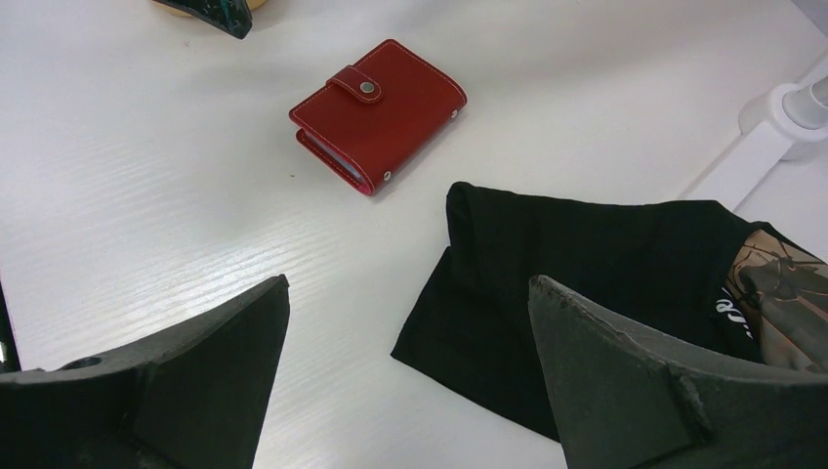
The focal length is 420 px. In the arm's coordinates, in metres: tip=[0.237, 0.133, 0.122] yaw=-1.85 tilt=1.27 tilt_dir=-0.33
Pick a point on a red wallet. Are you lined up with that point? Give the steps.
Red wallet: pixel (384, 105)
Where the gripper would land if lowered straight down: (380, 332)
Error right in the image ≈ -0.004 m
Error up in the image ≈ 0.151 m
Image right, in the arm's axes = (cos(yaw), sin(yaw)) = (cos(-1.85), sin(-1.85)) = (-0.276, -0.961)
Image up, in the arm's axes = (-sin(yaw), cos(yaw)) = (0.961, -0.276)
Move = error right · image right + error up · image up = -0.004 · (-0.276, -0.961) + 0.151 · (0.961, -0.276) = (0.146, -0.038) m
New position = tip + move = (0.237, 0.133) + (0.146, -0.038) = (0.383, 0.095) m
Length of the move = √(0.146² + (-0.038)²) = 0.151 m
Lined up (within 0.02 m)? 0.151 ≥ 0.02, so no
